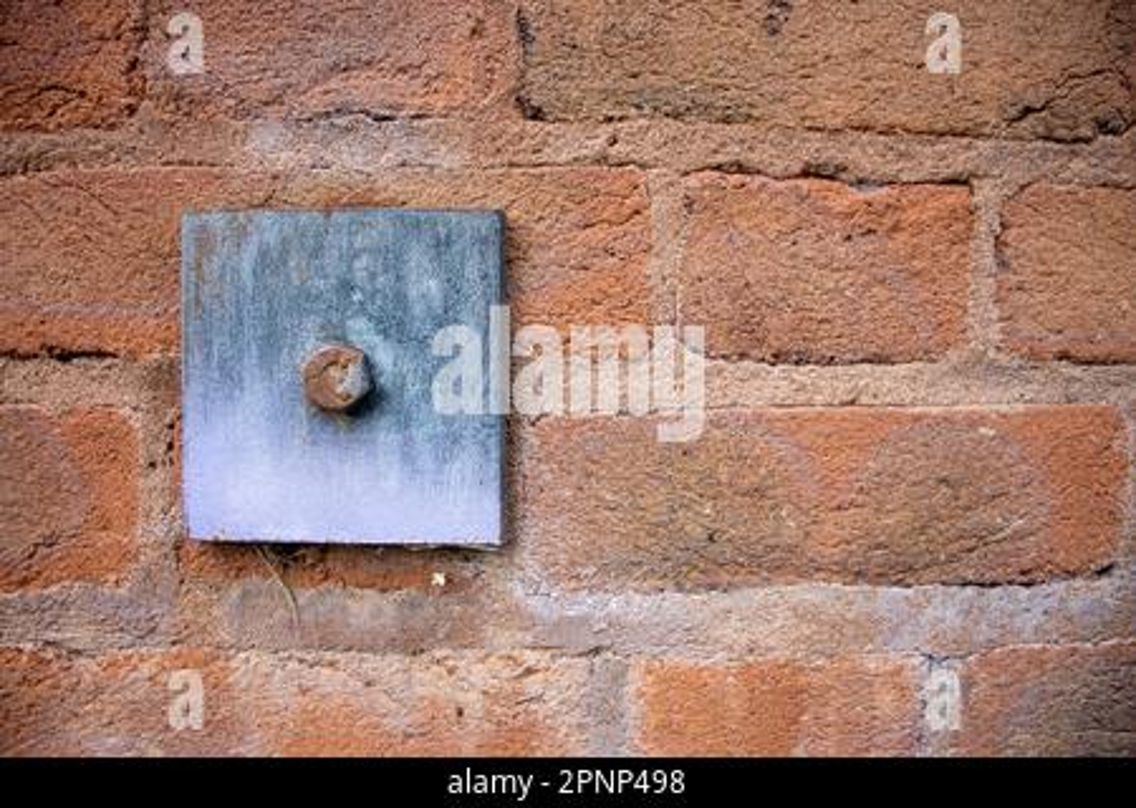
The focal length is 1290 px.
At what distance from the camera does the surface at (175, 609) appear in metres?
That's 0.502 metres.
At what distance from the camera does the surface at (526, 69) appear in metres?
That's 0.485 metres.
At what distance from the camera does the square metal plate appear in metres?
That's 0.474 metres.
